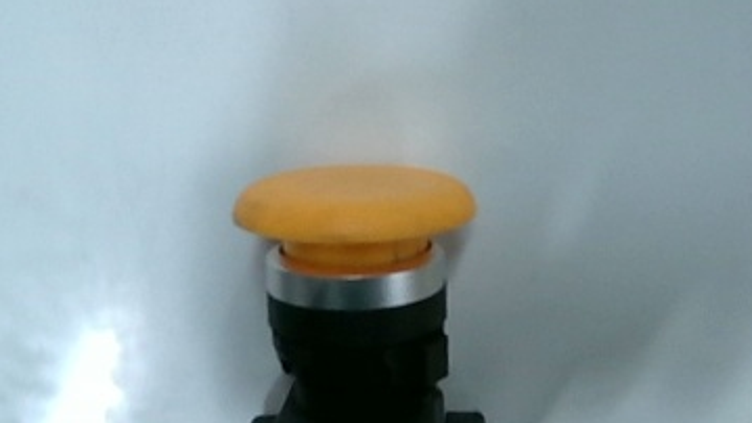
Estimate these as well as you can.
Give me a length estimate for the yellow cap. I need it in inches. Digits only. 1.5
